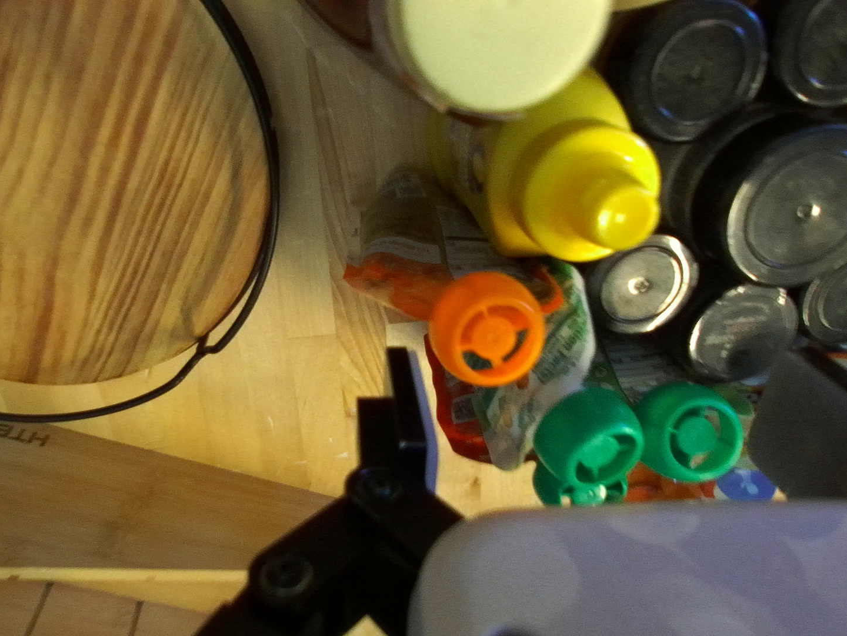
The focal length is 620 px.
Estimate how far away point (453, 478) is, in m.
0.406
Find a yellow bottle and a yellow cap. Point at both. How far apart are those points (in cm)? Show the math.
Yellow bottle: at (551, 173), depth ~ 17.8 cm
Yellow cap: at (590, 202), depth ~ 16.7 cm
Offset in the image plane ~ 1.3 cm
Depth offset = 17.8 - 16.7 = 1.1 cm
Distance = sqrt(offset in the image plane**2 + depth offset**2) = sqrt(1.3**2 + 1.1**2) = 1.7 cm
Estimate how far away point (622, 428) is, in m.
0.189
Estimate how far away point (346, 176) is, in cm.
31.3
